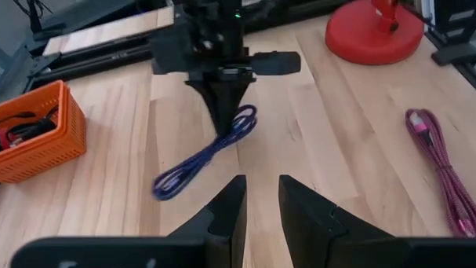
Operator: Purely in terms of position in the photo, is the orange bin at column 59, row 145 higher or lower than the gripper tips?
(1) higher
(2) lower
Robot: (1) higher
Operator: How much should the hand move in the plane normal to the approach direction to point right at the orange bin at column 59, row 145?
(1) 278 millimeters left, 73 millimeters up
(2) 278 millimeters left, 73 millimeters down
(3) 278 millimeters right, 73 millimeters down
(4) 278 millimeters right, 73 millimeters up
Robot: (2) 278 millimeters left, 73 millimeters down
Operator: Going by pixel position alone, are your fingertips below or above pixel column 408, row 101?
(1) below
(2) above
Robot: (1) below
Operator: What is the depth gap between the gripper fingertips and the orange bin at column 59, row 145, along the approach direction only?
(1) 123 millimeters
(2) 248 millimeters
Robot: (2) 248 millimeters
